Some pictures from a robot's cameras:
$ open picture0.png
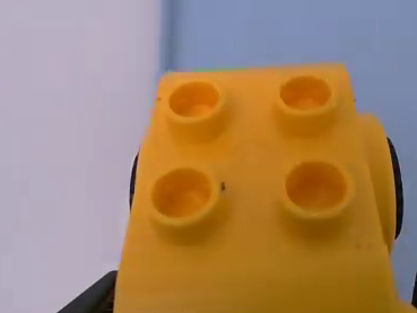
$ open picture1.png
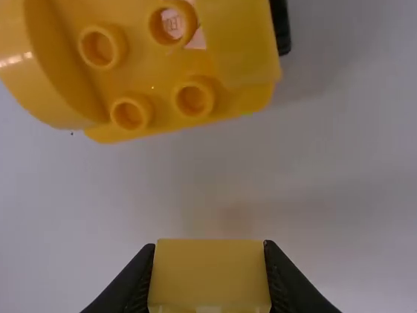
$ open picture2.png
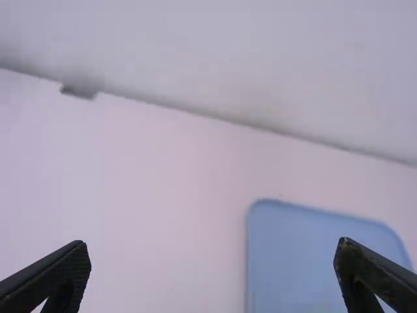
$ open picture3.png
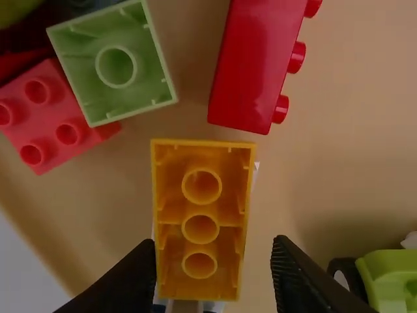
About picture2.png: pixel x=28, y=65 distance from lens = 20 inches
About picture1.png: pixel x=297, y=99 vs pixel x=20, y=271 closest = Pixel x=297, y=99
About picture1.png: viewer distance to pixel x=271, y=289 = 3 inches
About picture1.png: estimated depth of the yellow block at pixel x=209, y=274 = 3 inches
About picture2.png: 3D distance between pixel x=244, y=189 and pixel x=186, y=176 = 4 inches
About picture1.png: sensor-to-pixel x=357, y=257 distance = 4 inches
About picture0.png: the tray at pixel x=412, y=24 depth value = 8 inches
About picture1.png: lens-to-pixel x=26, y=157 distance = 4 inches
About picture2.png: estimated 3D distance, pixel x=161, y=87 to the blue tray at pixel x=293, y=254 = 15 inches
